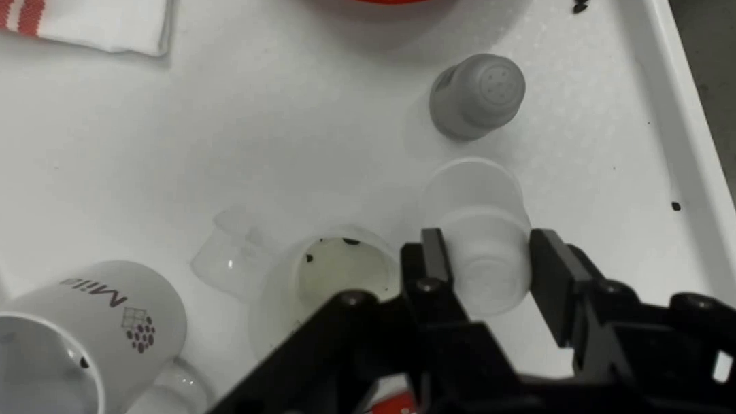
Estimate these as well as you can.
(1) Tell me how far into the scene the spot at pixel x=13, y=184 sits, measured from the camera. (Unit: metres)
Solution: 0.32 metres
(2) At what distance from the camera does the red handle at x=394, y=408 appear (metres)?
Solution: 0.32 metres
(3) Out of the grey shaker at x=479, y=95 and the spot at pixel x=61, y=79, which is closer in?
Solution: The grey shaker at x=479, y=95
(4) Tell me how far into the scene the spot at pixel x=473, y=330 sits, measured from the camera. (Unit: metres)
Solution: 0.10 metres
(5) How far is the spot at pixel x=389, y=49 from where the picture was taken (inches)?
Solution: 12 inches
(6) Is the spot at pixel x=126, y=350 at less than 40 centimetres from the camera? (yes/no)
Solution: Yes
